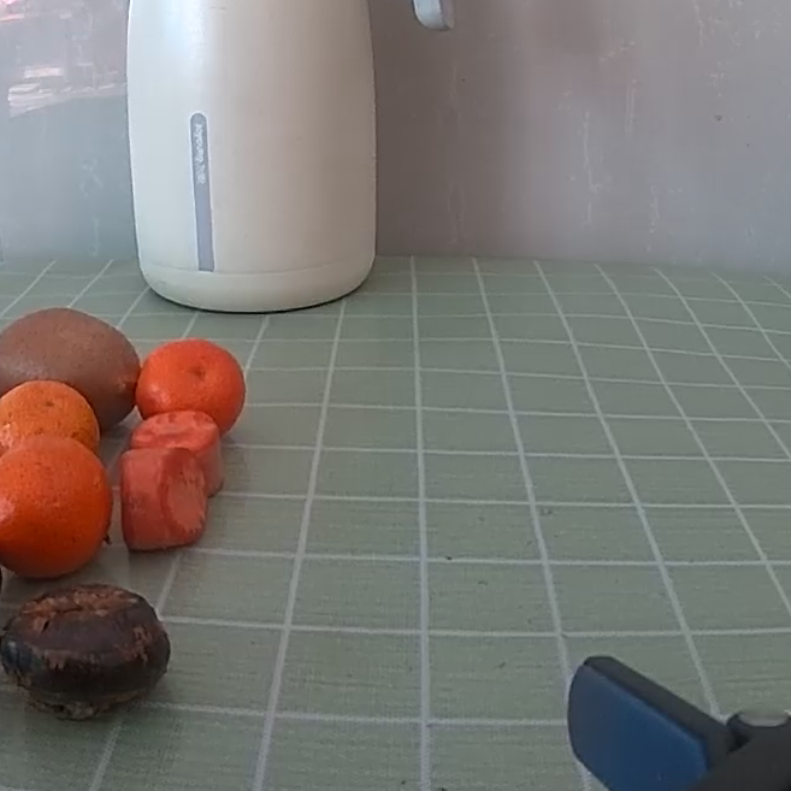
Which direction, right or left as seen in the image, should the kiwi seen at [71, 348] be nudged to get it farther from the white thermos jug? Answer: left
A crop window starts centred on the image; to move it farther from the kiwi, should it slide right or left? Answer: right
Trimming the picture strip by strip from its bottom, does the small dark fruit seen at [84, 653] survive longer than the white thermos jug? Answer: no
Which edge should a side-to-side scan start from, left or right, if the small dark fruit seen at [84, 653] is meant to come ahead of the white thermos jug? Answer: left
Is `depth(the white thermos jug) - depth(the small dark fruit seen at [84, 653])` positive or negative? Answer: positive
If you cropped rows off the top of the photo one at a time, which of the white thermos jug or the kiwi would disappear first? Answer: the white thermos jug
